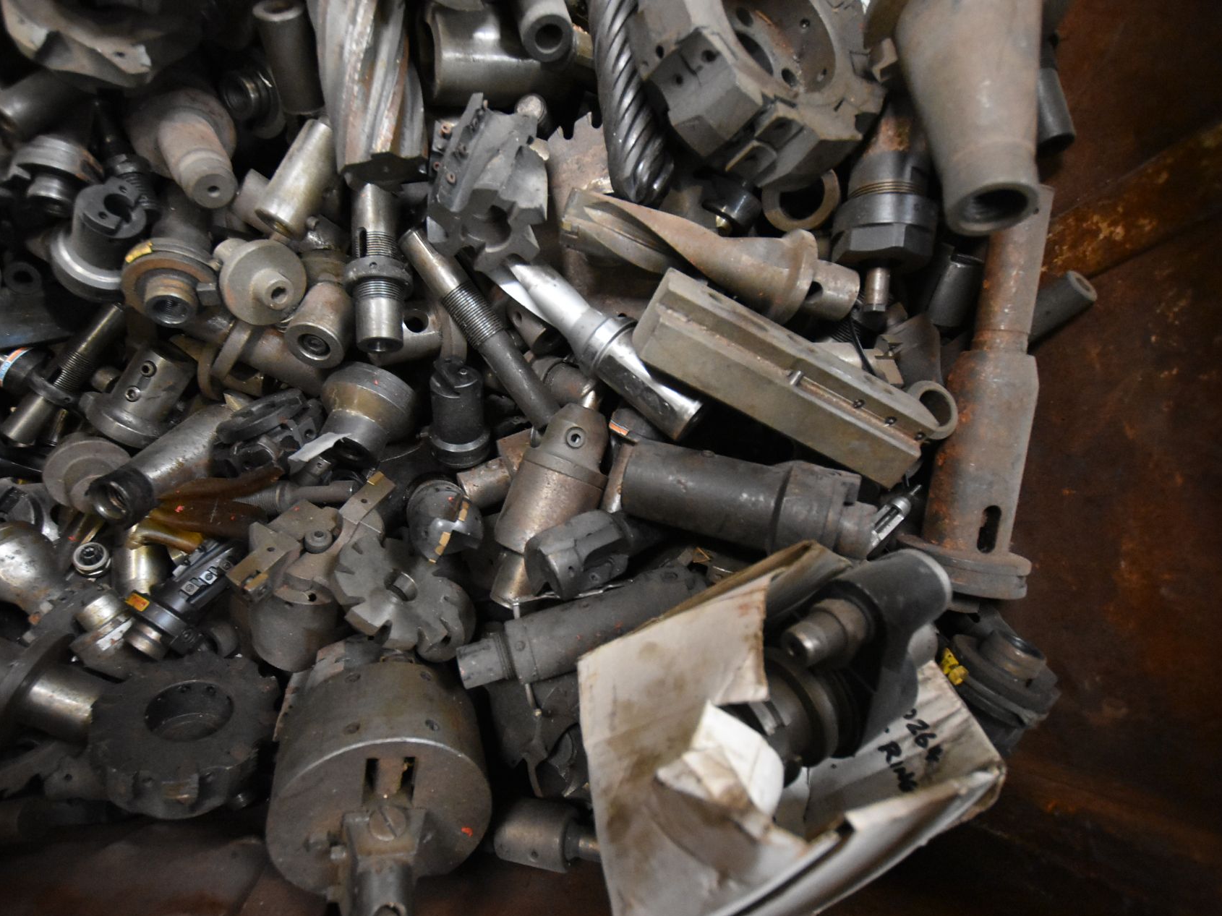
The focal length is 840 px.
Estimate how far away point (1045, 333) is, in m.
0.54
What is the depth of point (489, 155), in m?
0.50
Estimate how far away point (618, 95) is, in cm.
51.9
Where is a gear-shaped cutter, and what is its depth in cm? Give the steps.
Location: (182, 734)
Endpoints: (102, 778), (276, 683)
Size in the image = sqrt((276 - 102)^2 + (778 - 683)^2) = 198 px
Real size: about 12.0 cm
Distance = focal length * real size / size in the image = 840 * 12.0 / 198 = 50.9 cm
